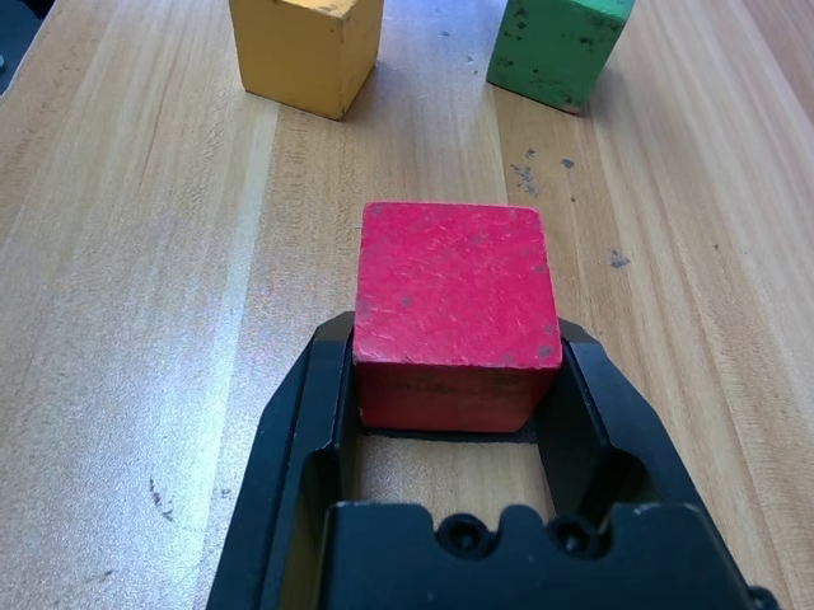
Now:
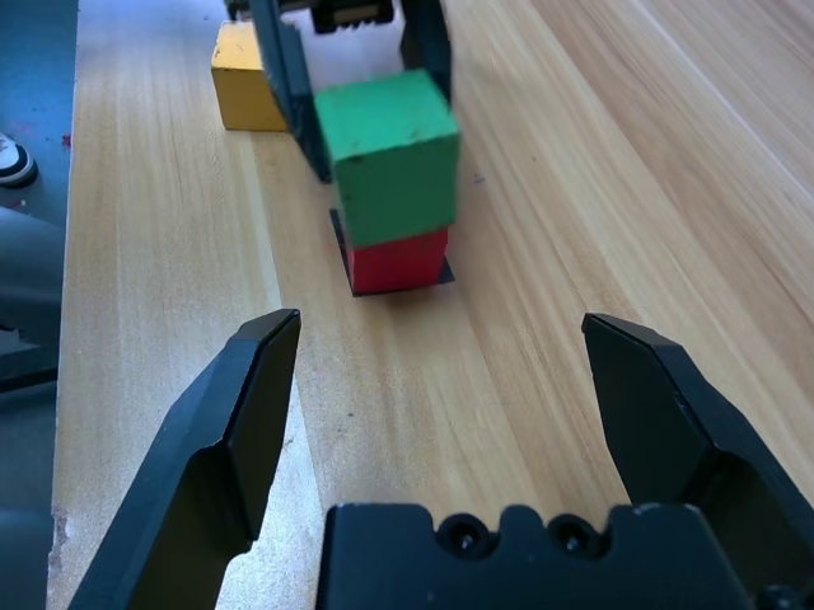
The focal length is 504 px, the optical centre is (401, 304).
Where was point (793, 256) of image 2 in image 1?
out of view
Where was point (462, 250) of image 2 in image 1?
hidden
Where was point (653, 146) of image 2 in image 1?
out of view
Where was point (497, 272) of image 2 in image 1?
hidden
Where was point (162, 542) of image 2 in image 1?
on the gripper
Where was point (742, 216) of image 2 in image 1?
out of view
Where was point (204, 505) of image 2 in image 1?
on the gripper
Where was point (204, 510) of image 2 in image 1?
on the gripper
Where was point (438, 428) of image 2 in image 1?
out of view
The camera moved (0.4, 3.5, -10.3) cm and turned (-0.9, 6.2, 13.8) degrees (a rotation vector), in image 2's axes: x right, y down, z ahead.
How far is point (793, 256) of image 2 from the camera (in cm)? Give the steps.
In image 1: out of view, so can't triangulate
Depth ≈ 26.3 cm
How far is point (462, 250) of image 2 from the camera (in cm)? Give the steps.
In image 1: hidden, so can't triangulate
Depth ≈ 24.8 cm
